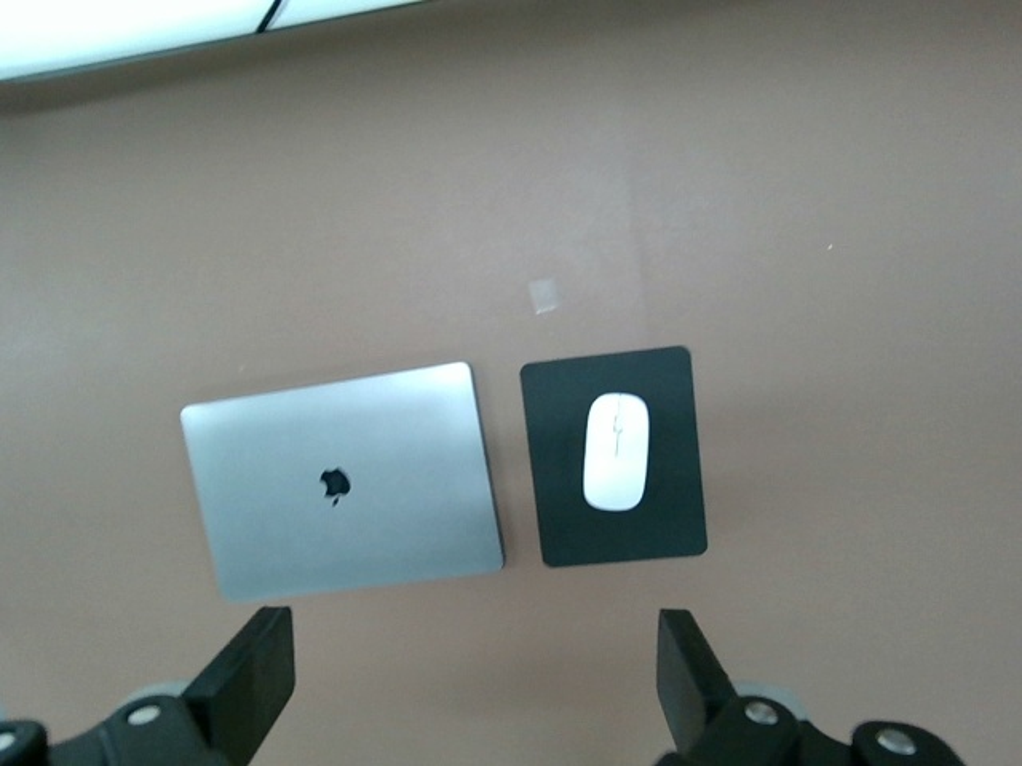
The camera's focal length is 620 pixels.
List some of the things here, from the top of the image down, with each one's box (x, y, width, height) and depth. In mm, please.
- black mouse pad: [521, 346, 186, 221]; 604 mm
- silver laptop: [180, 362, 325, 240]; 611 mm
- white computer mouse: [583, 393, 67, 119]; 576 mm

